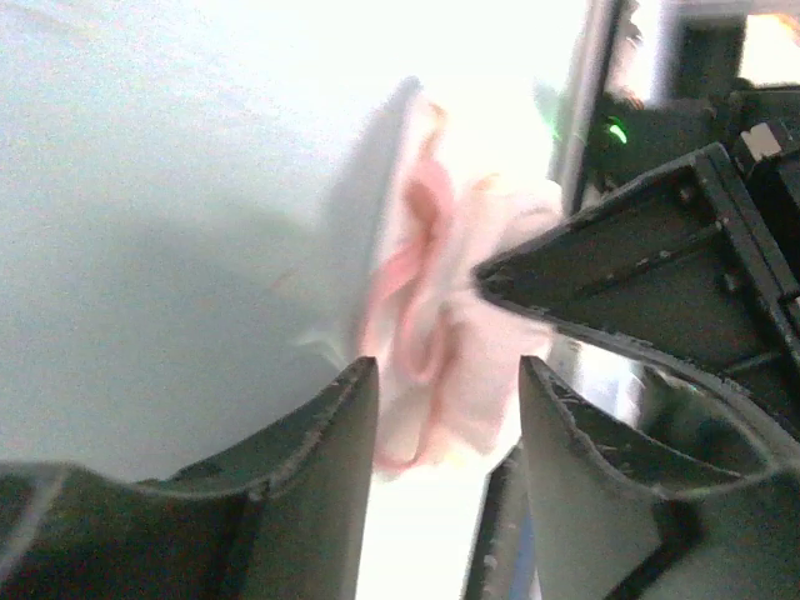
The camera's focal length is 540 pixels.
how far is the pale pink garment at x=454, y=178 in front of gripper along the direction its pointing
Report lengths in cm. About 6.5 cm
